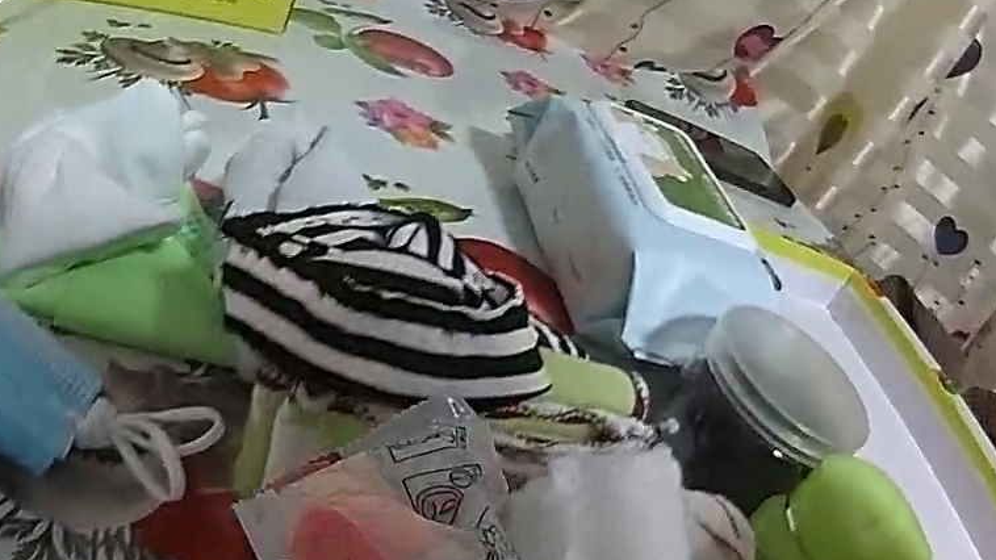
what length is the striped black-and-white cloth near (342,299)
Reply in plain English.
The estimated length of the striped black-and-white cloth near (342,299) is 3 inches.
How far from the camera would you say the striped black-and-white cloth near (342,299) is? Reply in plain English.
The depth of the striped black-and-white cloth near (342,299) is 7 inches.
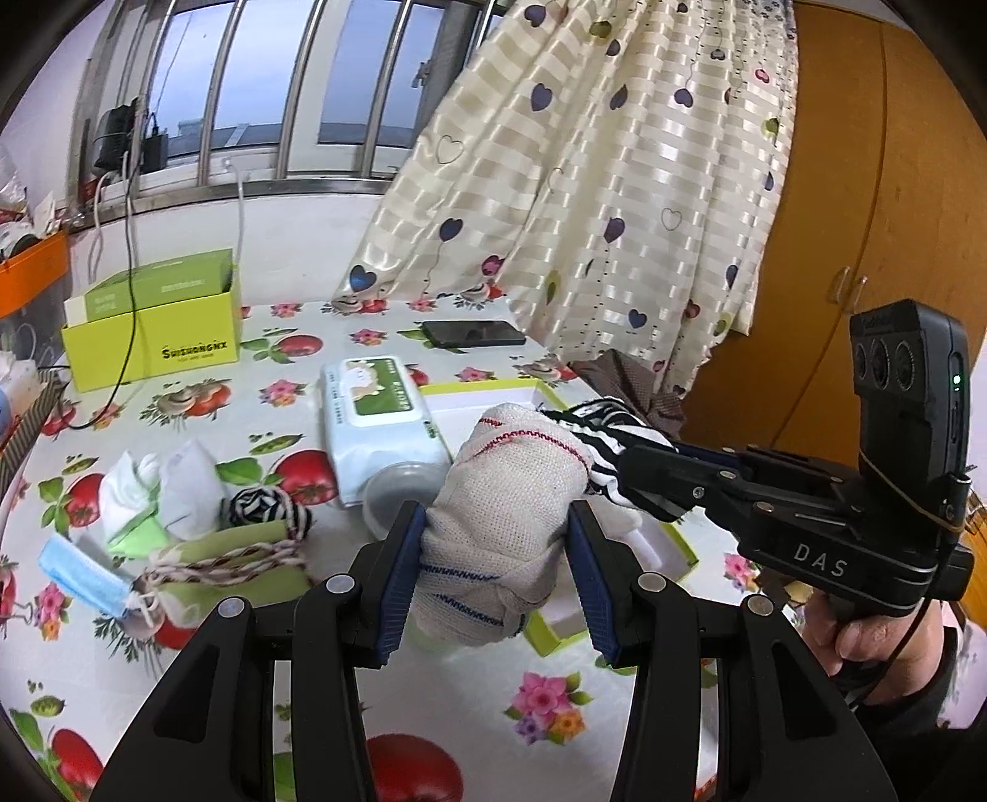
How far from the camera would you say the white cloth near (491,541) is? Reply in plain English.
The depth of the white cloth near (491,541) is 4 inches.
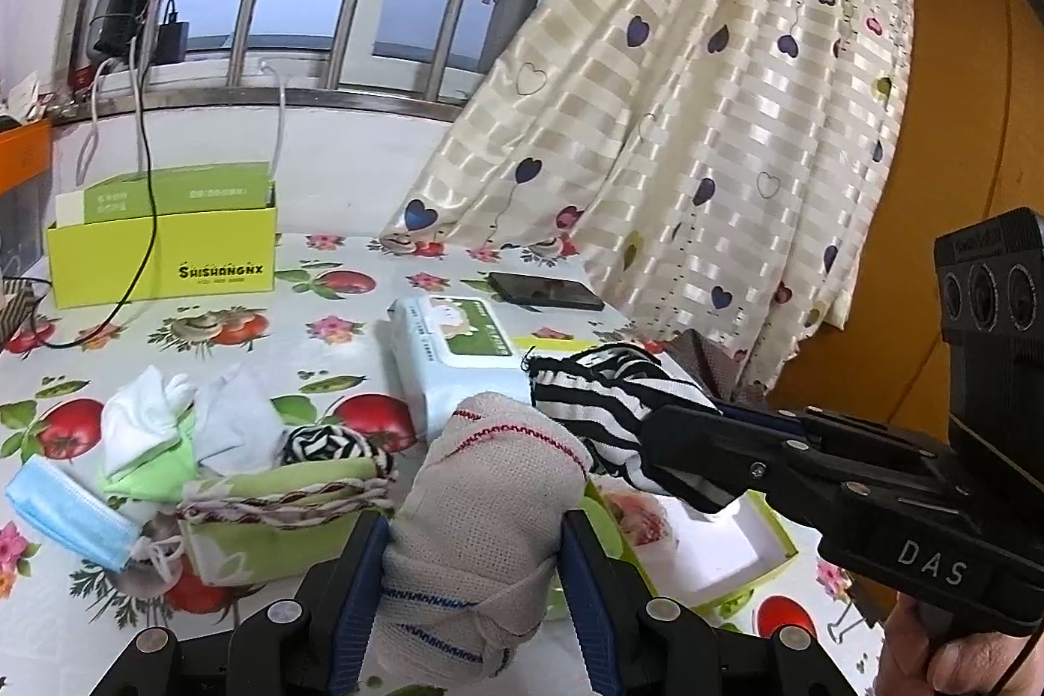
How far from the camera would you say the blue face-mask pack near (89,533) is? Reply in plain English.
The depth of the blue face-mask pack near (89,533) is 7 inches.
